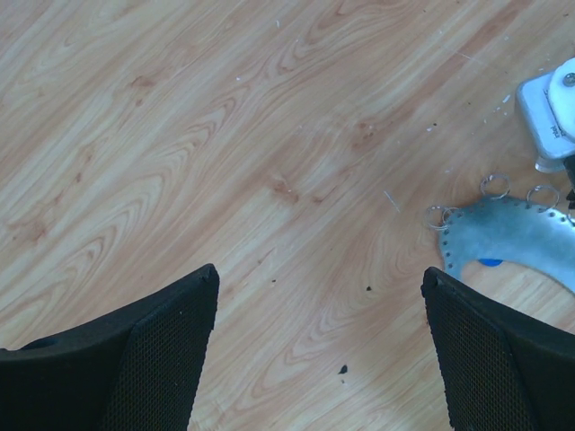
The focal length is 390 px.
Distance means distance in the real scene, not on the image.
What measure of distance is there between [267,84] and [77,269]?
0.26 m

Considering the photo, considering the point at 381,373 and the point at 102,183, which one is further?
the point at 102,183

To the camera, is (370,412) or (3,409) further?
(370,412)

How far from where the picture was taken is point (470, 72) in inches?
12.88

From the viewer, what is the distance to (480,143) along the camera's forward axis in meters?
0.32

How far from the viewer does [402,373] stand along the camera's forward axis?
1.052 feet

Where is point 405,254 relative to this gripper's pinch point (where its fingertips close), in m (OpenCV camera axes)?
(0.090, 0.014, 0.179)

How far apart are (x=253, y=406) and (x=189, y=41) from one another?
13.74 inches

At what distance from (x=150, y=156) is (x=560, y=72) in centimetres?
33.9

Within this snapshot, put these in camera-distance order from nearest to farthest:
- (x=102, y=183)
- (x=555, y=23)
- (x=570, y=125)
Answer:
(x=570, y=125) < (x=555, y=23) < (x=102, y=183)

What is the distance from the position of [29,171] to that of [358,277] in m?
0.35

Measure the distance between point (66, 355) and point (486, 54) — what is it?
0.37 meters

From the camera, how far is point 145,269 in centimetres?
37.9

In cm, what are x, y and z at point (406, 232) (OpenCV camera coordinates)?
(10.3, 1.4, 32.9)

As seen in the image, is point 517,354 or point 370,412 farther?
point 370,412

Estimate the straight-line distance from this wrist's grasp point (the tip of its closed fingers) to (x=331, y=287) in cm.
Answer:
19.8

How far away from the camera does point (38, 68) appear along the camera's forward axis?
42.3 centimetres

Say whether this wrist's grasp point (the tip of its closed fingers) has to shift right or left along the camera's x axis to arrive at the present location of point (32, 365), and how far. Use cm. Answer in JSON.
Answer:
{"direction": "left", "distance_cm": 4.8}

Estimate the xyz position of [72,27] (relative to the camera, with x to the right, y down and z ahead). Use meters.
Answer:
(-0.221, -0.194, 0.418)

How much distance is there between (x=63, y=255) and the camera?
39.9cm

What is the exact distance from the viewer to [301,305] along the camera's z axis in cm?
34.4

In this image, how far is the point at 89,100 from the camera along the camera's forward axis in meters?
0.41

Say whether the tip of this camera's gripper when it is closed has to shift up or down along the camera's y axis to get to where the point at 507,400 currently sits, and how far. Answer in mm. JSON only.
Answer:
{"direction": "down", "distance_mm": 19}

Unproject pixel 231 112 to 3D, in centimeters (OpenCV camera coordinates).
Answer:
(-5.2, -9.7, 37.3)

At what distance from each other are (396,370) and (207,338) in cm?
23.7

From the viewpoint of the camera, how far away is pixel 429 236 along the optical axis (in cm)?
32.5

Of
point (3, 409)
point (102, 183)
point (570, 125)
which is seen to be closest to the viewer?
point (3, 409)
